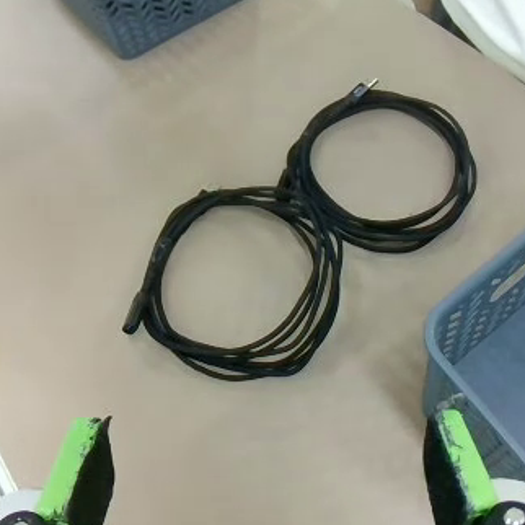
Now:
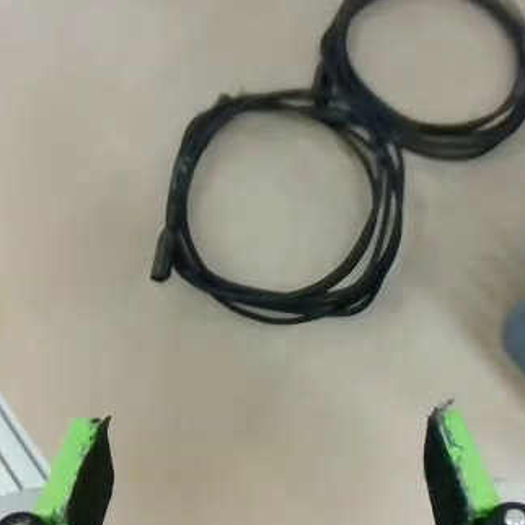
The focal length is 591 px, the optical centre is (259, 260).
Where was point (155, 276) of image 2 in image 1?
[126, 328]
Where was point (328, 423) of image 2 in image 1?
[259, 466]
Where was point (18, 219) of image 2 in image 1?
[21, 277]
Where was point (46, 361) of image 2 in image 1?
[27, 395]
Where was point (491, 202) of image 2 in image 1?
[421, 288]
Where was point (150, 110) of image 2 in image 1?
[142, 199]
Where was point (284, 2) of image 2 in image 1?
[263, 119]
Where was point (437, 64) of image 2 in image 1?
[386, 173]
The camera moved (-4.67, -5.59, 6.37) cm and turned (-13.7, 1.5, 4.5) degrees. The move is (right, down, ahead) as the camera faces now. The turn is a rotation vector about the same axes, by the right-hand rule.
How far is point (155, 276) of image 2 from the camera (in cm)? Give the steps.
In image 1: (126, 328)
Lens distortion: small
Without the rotation = (126, 328) rotated by (13.7, -1.5, -4.5) degrees = (110, 197)
Disparity in y = 197 - 276 = -79 px
Pixels from centre = 197 - 260 = -63 px
Depth = (focal length * move down - pixels from centre * move ahead) / disparity = (591 * (-5.59) - (-63) * 6.37) / (-79) = (-3303.69 - (-401.31)) / (-79) = -2902.38 / (-79) = 36.7 cm
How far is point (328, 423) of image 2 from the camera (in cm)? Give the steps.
In image 1: (259, 466)
Lens distortion: too large to triangulate
Depth by eye ≈ 36.1 cm
